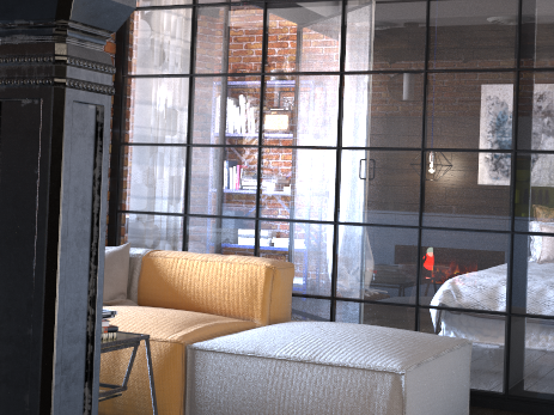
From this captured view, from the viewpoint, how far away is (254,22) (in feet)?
18.1

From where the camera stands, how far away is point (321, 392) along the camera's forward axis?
3921mm

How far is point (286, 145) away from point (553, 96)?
1.32m

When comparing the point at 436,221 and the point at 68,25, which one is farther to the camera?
the point at 436,221

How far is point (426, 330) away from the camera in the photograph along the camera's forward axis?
5142 mm

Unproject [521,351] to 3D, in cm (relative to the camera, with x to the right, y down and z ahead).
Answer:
(111, 65, 497)

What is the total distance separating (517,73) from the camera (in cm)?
496

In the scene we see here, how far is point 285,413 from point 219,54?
227cm

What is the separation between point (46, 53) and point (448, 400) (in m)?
3.11

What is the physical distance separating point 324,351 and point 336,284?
4.28 ft

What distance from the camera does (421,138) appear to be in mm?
5138

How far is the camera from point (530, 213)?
4.95 m

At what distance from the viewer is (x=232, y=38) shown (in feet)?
18.2

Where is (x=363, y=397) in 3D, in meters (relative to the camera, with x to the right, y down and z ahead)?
(0.31, 0.68, 3.86)

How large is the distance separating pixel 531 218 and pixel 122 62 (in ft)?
7.70

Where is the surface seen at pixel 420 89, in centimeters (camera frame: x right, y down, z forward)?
(69, -57, 516)

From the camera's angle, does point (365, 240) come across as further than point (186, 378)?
Yes

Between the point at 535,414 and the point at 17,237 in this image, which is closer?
the point at 17,237

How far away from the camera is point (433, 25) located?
513 cm

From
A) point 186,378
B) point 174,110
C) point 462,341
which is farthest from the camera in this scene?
point 174,110

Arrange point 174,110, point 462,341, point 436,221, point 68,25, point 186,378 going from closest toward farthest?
point 68,25, point 186,378, point 462,341, point 436,221, point 174,110

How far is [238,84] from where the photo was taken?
18.2 feet

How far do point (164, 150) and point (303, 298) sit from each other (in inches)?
43.9
